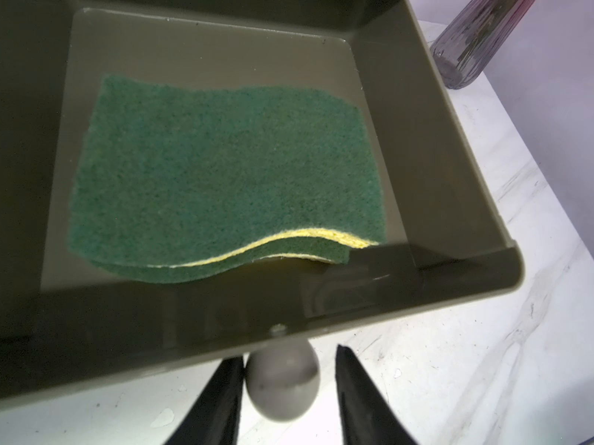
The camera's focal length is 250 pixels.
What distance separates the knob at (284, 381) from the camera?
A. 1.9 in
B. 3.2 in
B. 3.2 in
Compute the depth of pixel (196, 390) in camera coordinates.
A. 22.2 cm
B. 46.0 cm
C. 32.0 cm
A. 22.2 cm
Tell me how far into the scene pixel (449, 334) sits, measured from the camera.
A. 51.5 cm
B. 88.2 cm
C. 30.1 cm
C. 30.1 cm
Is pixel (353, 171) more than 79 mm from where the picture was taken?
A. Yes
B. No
A. Yes
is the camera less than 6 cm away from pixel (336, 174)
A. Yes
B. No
B. No
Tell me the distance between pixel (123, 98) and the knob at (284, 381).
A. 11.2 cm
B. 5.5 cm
A. 11.2 cm
